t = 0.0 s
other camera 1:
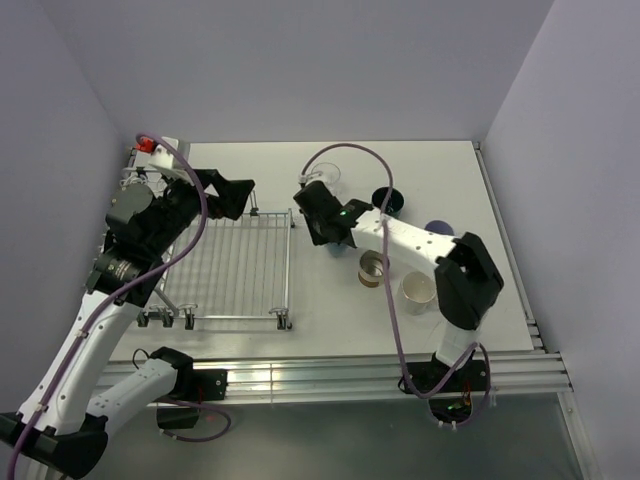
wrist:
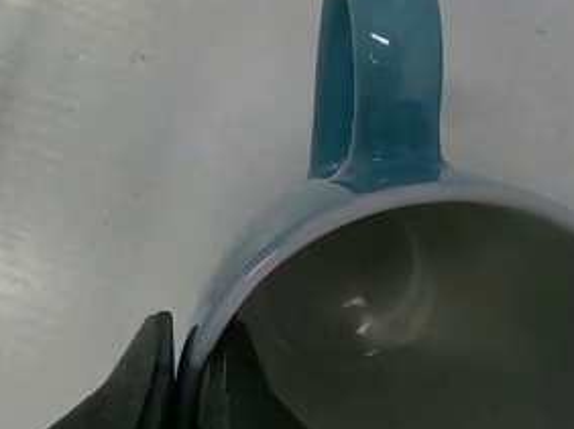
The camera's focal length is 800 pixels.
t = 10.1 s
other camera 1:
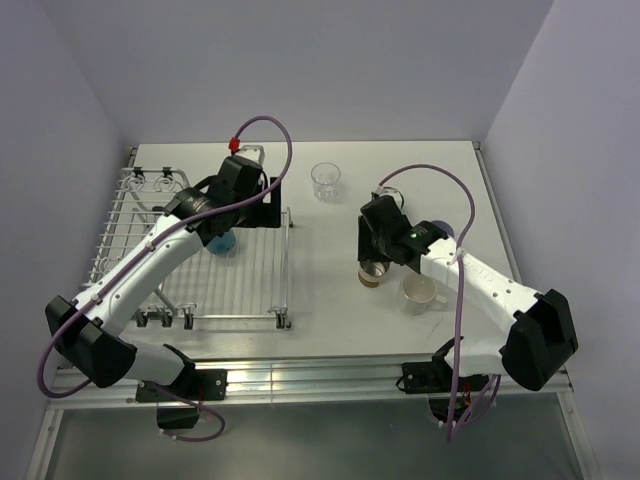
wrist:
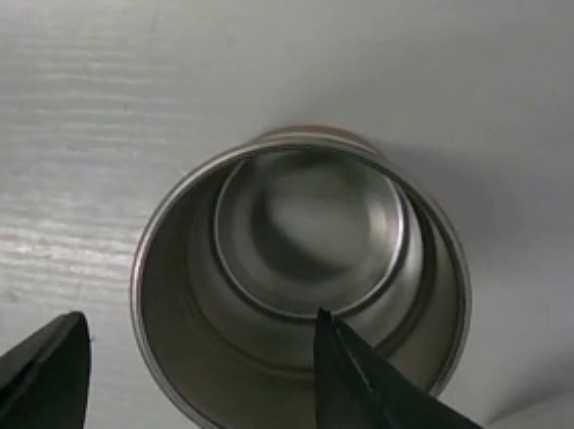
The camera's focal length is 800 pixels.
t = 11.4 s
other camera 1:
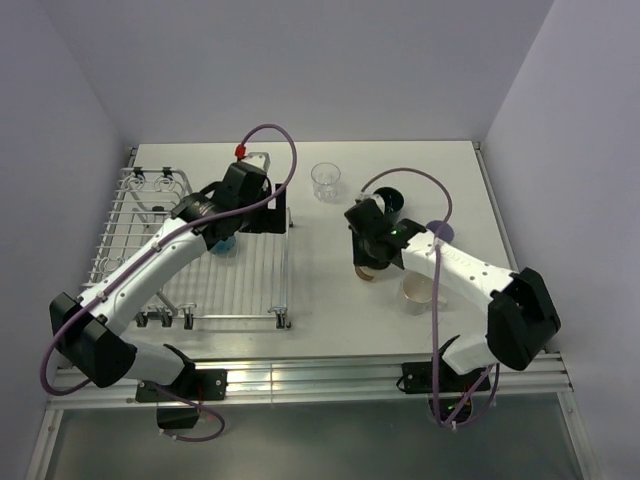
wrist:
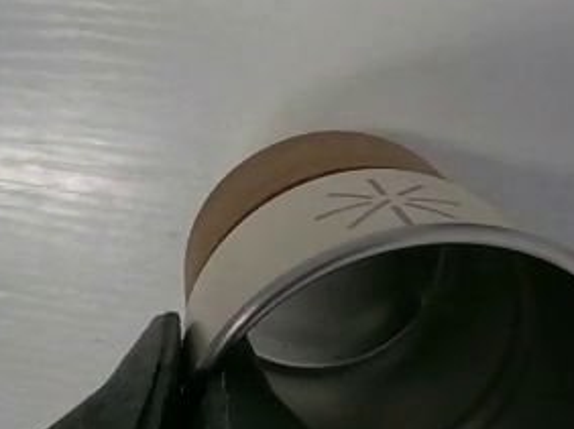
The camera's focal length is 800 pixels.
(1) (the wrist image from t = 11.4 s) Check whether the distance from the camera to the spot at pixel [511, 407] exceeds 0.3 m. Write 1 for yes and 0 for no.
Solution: 0
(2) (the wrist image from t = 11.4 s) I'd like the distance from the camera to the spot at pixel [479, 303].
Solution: 0.18 m
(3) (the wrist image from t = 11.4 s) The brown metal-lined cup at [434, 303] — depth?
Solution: 0.19 m
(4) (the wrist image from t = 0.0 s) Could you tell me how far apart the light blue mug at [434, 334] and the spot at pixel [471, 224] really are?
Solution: 0.03 m
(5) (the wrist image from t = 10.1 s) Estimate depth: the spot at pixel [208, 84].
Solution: 0.26 m
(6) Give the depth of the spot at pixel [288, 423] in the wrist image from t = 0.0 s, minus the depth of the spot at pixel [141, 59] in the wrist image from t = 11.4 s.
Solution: -0.12 m
